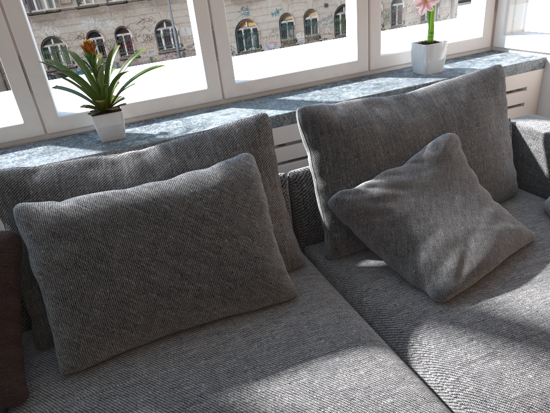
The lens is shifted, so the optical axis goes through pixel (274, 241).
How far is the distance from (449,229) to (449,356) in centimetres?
40

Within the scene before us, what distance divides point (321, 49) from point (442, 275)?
158ft

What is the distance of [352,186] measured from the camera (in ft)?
4.98

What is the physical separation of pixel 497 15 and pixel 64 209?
2.15 m

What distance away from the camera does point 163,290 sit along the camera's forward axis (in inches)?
48.2

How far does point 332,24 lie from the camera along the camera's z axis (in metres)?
46.5

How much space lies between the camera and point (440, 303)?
1293 mm

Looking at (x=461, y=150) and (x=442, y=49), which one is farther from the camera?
(x=442, y=49)

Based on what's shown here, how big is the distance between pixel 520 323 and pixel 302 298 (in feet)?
1.87

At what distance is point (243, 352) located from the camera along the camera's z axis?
47.2 inches

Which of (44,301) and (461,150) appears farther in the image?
(461,150)

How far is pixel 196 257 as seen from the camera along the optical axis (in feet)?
4.11

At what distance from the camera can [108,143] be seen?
5.36 feet

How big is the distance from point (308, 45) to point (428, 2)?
48844 millimetres

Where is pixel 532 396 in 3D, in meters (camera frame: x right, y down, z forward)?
(0.55, 0.33, 1.02)

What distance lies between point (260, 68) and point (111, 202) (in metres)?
47.1

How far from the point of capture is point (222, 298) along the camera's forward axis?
4.18 ft

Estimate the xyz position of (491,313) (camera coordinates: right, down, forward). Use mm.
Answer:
(562, 184, 1235)

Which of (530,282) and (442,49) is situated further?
(442,49)

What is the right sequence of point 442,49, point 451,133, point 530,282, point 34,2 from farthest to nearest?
point 34,2, point 442,49, point 451,133, point 530,282

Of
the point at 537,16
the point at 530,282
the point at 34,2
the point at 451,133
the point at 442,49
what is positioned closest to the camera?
the point at 530,282

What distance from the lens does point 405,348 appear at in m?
1.21

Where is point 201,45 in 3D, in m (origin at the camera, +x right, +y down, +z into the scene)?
(-0.28, -0.76, 1.82)
